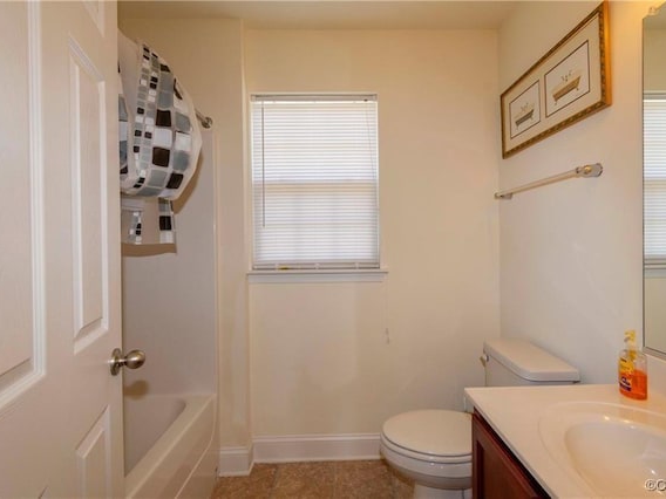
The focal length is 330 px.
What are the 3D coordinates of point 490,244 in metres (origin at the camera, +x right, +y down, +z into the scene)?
(0.90, -0.03, 1.88)

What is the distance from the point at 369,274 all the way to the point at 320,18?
139cm

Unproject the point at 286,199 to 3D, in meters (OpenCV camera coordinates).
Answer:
(-0.26, -0.28, 1.91)

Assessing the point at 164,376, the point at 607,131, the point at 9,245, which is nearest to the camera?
the point at 9,245

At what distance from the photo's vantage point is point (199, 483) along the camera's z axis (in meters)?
1.51

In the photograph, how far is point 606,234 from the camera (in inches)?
44.0

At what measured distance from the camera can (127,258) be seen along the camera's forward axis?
1.80 m

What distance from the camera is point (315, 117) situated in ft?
6.25

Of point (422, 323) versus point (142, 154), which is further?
point (422, 323)

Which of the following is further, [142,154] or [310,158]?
[310,158]

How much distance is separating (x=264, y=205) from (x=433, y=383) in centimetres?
140

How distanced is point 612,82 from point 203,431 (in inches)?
84.8

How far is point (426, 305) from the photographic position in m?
1.89

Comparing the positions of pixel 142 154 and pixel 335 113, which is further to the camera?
pixel 335 113

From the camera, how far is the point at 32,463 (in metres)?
0.54

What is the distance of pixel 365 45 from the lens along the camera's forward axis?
186 cm

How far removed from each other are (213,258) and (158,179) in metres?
0.62

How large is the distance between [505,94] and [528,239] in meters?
0.78

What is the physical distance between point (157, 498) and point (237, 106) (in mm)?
1732

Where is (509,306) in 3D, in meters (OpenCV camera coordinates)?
(0.95, 0.31, 1.78)

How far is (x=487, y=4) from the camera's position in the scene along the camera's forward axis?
1.66 meters

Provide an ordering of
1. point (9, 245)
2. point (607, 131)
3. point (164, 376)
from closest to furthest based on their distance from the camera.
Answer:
point (9, 245) → point (607, 131) → point (164, 376)

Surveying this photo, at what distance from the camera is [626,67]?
40.8 inches
